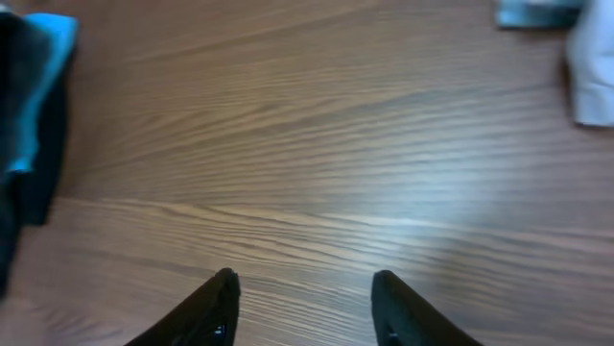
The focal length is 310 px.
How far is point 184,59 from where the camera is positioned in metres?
0.43

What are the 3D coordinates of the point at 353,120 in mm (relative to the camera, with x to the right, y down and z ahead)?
(50, -52, 317)

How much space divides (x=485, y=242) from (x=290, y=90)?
24.4 centimetres

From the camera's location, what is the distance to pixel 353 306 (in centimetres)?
28.9

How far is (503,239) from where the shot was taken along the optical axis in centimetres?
25.1

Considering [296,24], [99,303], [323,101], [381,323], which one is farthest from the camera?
[99,303]

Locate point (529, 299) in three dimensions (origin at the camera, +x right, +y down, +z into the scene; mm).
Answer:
(174, 99, 238)

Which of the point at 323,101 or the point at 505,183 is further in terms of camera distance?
the point at 323,101

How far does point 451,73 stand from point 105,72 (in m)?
0.51

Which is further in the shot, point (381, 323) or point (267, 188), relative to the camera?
point (267, 188)

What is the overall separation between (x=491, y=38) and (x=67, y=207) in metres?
0.60

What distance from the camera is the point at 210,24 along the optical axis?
1.372 feet

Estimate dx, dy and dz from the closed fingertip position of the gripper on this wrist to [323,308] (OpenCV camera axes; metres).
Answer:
(0.019, 0.097, 0.205)

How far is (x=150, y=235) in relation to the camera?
40.2 centimetres

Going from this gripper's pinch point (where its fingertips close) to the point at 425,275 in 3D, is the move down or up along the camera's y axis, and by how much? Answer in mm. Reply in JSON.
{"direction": "down", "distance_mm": 55}

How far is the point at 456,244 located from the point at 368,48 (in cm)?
20.8

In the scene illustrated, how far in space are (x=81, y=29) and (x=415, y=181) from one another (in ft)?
2.01

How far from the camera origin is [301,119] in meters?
0.34

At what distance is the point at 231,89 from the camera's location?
0.39 m

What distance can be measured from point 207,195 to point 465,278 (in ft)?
0.93

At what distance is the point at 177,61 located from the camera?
431 millimetres

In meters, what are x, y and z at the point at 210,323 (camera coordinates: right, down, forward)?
(-0.021, 0.034, 0.070)

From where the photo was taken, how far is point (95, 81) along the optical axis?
50.1 centimetres

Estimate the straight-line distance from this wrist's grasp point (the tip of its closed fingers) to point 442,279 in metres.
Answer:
0.21

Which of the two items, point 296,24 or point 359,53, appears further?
point 296,24

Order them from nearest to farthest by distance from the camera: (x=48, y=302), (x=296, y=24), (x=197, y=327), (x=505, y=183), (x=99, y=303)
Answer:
1. (x=197, y=327)
2. (x=505, y=183)
3. (x=296, y=24)
4. (x=99, y=303)
5. (x=48, y=302)

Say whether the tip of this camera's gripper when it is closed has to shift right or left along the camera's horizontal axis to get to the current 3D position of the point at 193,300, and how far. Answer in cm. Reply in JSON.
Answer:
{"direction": "left", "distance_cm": 2.5}
